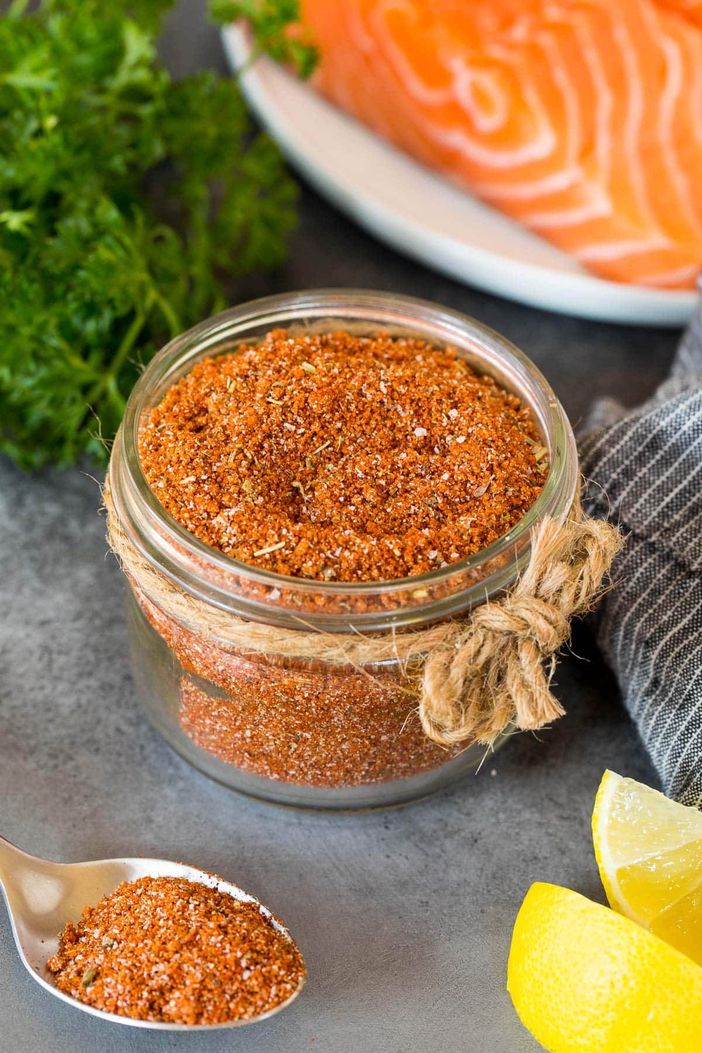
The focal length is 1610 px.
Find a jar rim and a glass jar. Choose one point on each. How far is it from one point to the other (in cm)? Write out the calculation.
Jar rim: pixel (330, 595), depth ≈ 24.3 cm
Glass jar: pixel (299, 694), depth ≈ 25.3 cm
Offset across the image ≈ 1.7 cm
Depth offset = 25.3 - 24.3 = 1.0 cm
Straight-line distance = √(offset across the image² + depth offset²) = √(1.7² + 1.0²) = 2.0 cm
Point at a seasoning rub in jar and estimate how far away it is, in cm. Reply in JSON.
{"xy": [324, 538], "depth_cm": 25.0}
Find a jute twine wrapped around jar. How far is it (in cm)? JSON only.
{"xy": [444, 653], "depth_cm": 24.8}
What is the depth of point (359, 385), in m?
0.27
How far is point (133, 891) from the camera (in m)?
0.26
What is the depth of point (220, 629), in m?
0.25
